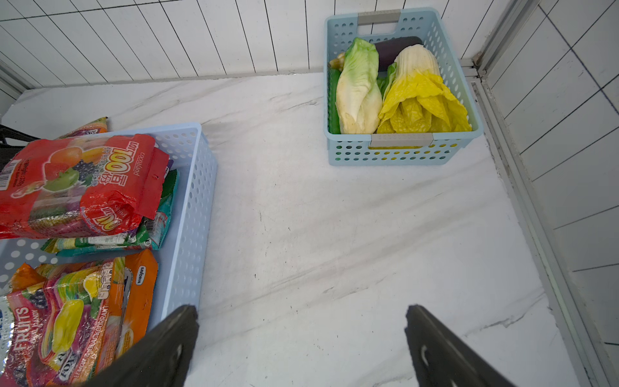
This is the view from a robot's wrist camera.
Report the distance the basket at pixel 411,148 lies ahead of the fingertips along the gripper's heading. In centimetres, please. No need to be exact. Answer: Approx. 25 centimetres.
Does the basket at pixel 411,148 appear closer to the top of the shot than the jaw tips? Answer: Yes.
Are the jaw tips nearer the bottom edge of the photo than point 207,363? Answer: No.
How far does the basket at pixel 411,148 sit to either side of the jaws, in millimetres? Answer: 160 millimetres right.
